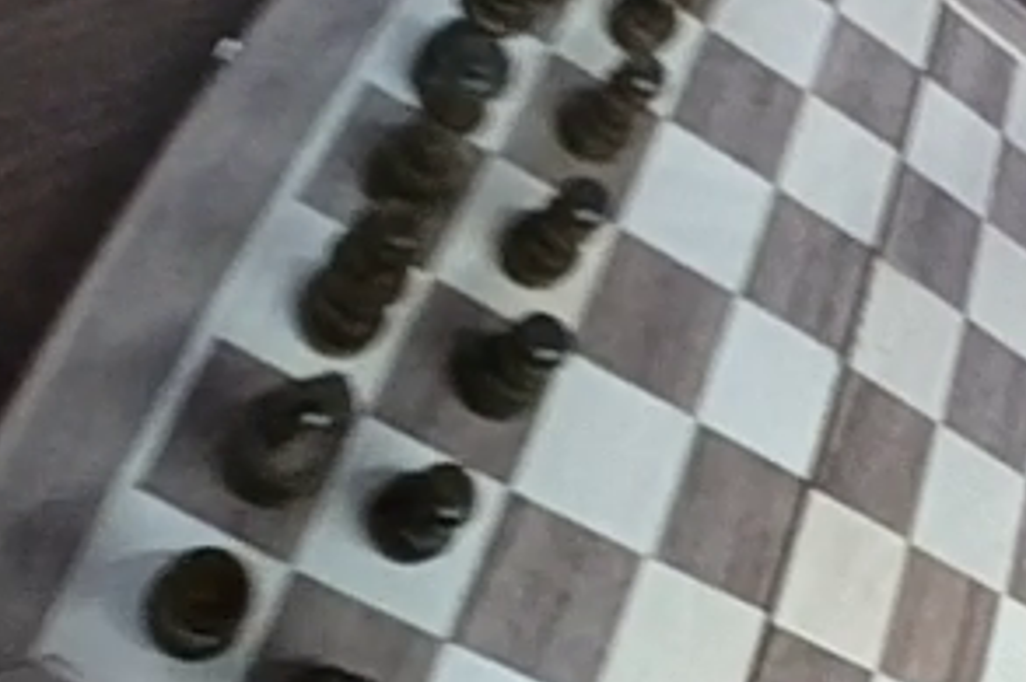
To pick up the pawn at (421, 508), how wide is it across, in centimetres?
1.5 centimetres
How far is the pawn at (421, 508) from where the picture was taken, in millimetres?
188 millimetres
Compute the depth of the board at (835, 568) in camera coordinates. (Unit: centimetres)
24.3 centimetres
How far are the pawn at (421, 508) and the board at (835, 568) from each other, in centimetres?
9.4 centimetres
